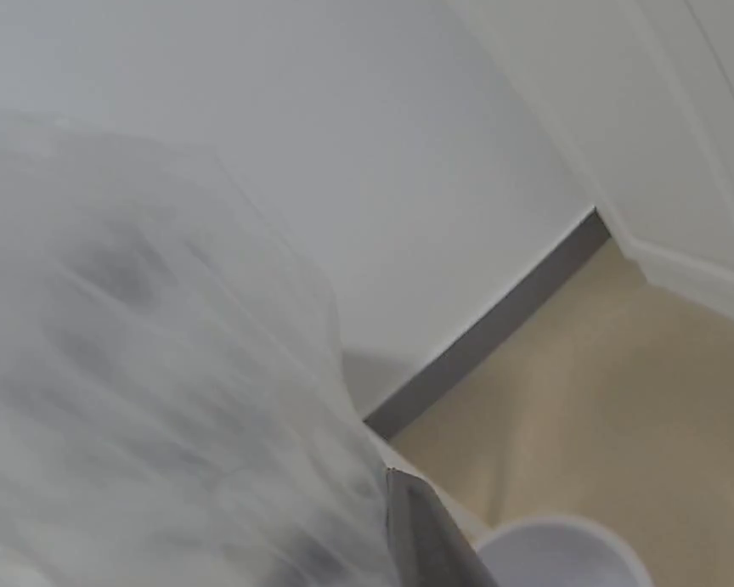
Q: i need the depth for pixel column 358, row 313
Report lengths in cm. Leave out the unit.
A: 96.0
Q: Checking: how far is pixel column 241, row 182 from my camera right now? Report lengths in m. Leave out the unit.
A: 0.838
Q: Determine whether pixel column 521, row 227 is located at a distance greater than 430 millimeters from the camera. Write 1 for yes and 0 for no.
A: 1
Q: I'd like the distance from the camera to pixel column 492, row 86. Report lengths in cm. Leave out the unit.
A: 84.3
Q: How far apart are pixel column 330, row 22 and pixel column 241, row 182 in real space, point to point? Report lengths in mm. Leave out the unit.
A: 365
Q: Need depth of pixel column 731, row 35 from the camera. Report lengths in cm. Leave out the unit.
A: 24.8
